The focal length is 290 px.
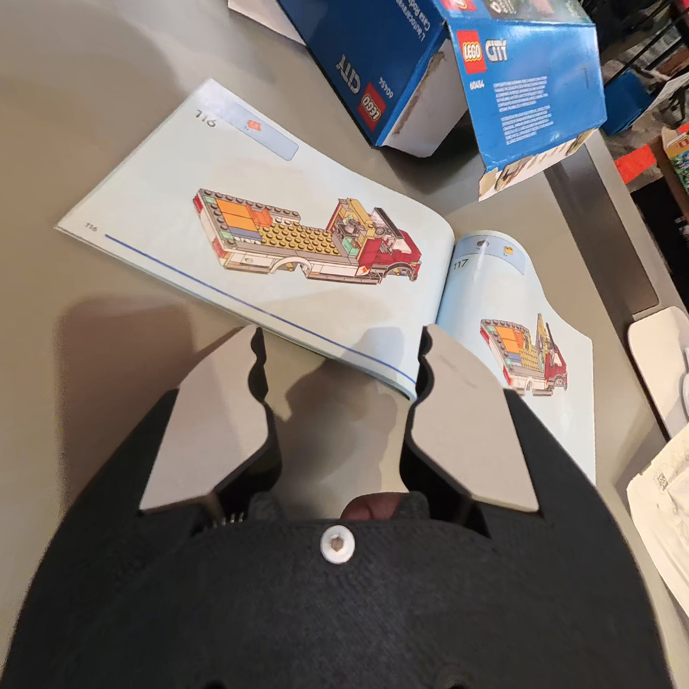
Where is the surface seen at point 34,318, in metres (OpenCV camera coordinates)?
(-0.123, -0.010, 0.114)

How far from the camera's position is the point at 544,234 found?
284 mm

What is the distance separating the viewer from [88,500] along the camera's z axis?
0.060 metres

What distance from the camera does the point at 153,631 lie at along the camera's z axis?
4.1 cm

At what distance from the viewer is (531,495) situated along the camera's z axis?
61 mm

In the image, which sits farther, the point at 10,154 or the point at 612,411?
the point at 612,411

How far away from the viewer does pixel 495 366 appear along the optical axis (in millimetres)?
164

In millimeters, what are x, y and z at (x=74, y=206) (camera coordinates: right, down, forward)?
(-121, -62, 129)

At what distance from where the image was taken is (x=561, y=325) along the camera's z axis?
0.834 feet

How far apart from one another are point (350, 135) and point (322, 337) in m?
0.161

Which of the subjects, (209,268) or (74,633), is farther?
(209,268)

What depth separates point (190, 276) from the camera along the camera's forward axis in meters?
0.140

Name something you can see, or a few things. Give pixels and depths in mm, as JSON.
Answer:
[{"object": "open building-instruction booklet", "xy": [261, 231], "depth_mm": 160}, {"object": "bench", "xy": [112, 93], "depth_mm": 149}]

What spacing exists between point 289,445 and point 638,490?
285 mm

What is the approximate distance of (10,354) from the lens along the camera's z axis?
0.357 ft

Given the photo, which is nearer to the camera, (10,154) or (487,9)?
(10,154)

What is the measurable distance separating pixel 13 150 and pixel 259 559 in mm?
193

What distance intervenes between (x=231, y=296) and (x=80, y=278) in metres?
0.060
